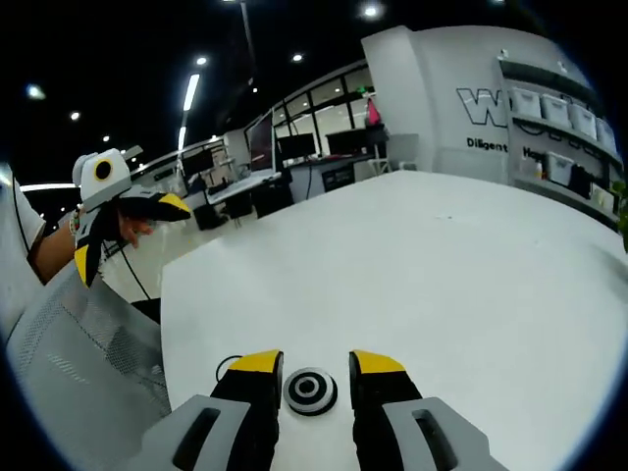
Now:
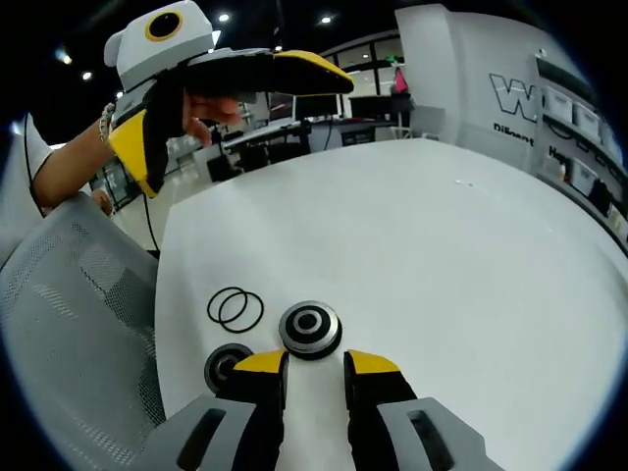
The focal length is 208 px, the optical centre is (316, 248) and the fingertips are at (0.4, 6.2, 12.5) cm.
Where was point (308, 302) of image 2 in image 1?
[306, 369]
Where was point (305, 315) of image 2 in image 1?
[305, 381]
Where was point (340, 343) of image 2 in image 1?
[336, 401]
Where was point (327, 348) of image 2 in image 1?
[325, 406]
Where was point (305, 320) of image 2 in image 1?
[305, 386]
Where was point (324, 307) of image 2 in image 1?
[320, 372]
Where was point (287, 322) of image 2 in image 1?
[289, 387]
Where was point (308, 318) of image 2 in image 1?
[307, 384]
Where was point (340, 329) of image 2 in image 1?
[335, 389]
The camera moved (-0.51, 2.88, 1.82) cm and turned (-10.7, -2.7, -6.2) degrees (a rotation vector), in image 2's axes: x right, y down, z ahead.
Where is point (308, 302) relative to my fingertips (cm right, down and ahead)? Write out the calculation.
In image 1: (306, 369)
Lens distortion: too large to triangulate
Depth ≈ 15.1 cm
Right of the camera = (x − centre x) × depth / focal length = (308 − 316) × 15.1 / 208 = -0.6 cm
Down from the camera = (y − centre y) × depth / focal length = (302 − 248) × 15.1 / 208 = 3.9 cm
Offset = (right, down, depth) − fingertips = (-0.6, 3.9, 15.1) − (0.4, 6.2, 12.5) = (-1.0, -2.3, 2.6) cm
Between the fingers? no
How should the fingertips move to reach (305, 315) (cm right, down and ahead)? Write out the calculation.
In image 1: (305, 381)
Lens distortion: too large to triangulate
Depth ≈ 14.0 cm
Right of the camera ≈ -0.8 cm
Down from the camera ≈ 4.7 cm
Offset = (right, down, depth) − fingertips = (-0.8, 4.7, 14.0) − (0.4, 6.2, 12.5) = (-1.2, -1.5, 1.5) cm
Between the fingers? maybe
